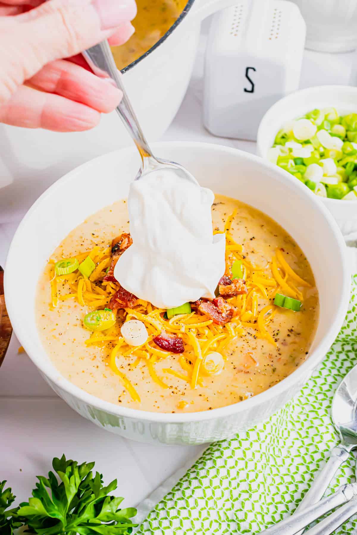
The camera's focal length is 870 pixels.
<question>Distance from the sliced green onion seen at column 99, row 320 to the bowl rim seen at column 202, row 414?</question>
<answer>3.2 inches.</answer>
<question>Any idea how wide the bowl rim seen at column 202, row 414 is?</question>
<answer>5.9 inches.</answer>
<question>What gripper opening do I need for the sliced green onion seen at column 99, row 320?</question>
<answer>0.4 inches.</answer>
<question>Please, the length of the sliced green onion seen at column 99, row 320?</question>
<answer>0.6 inches.</answer>
